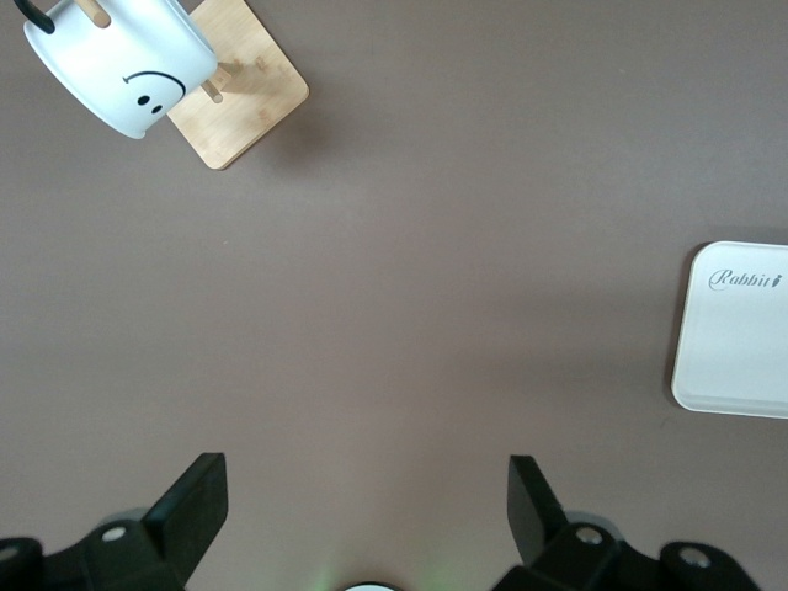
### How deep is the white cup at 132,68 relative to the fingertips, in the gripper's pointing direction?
16.9 centimeters.

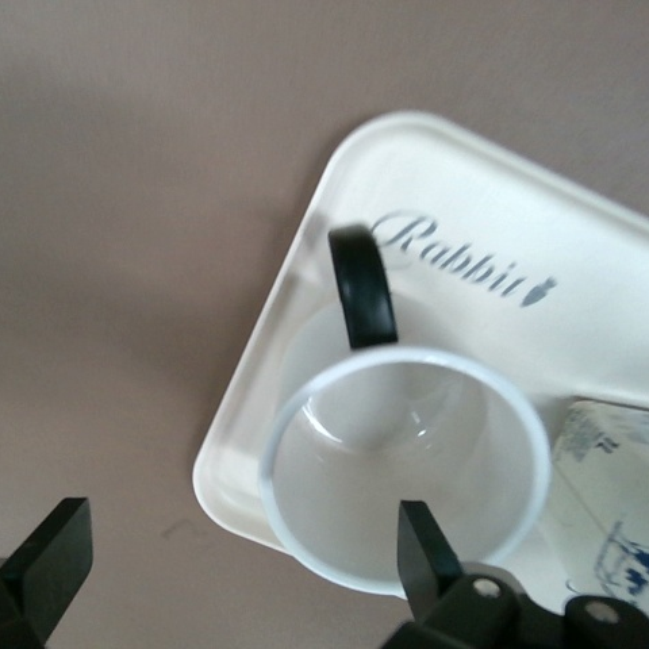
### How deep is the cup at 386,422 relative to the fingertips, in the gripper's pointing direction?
9.4 centimeters.

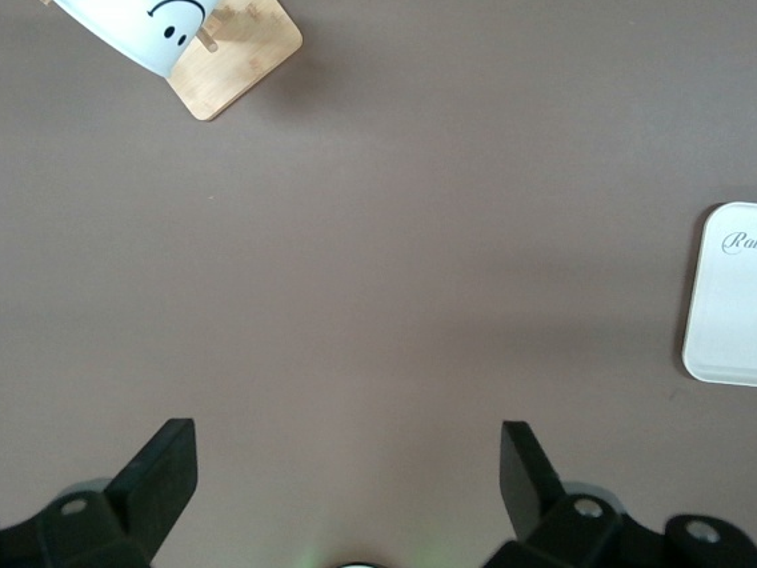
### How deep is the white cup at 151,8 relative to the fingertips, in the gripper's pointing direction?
18.6 centimeters.

